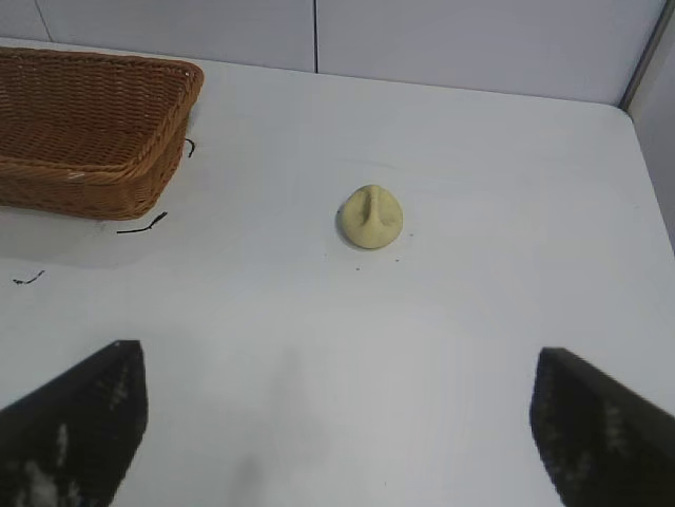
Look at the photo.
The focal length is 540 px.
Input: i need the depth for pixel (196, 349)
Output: It's about 408 mm away.
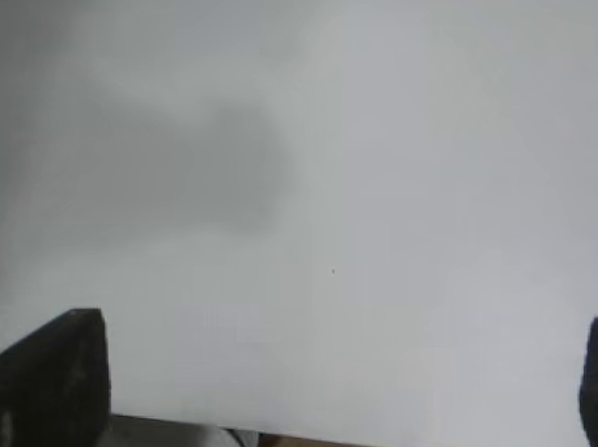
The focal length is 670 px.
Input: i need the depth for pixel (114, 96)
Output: It's about 327 mm away.
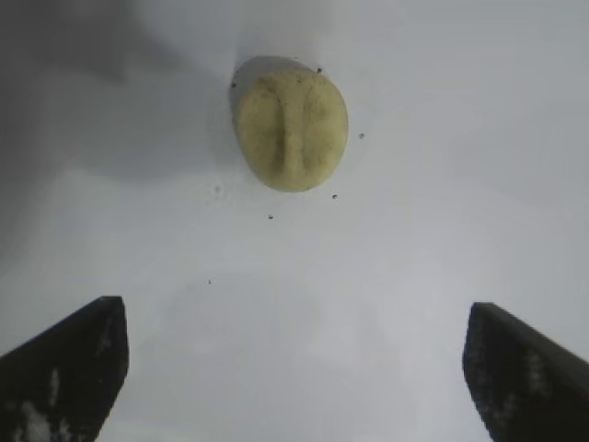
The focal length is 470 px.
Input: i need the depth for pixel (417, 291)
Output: It's about 273 mm away.
